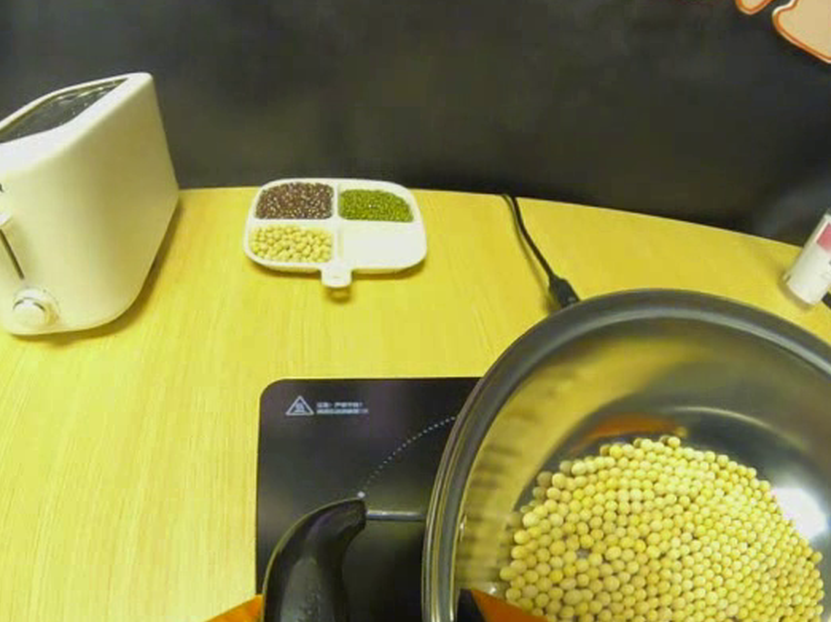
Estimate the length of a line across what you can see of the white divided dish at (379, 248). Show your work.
Physical size ≈ 16.0 cm
Edge pixels: (245, 229), (425, 238)
Size in the image = √((425 − 245)² + (238 − 229)²) = 180 px
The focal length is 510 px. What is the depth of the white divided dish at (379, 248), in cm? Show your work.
Depth = focal length × physical size ÷ size in the image = 510 × 16.0 ÷ 180 = 45.3 cm
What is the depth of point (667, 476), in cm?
20.6
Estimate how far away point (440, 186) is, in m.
0.517
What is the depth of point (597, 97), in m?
0.405
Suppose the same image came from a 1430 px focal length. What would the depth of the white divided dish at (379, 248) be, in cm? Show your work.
Depth = focal length × physical size ÷ size in the image = 1430 × 16.0 ÷ 180 = 127.1 cm
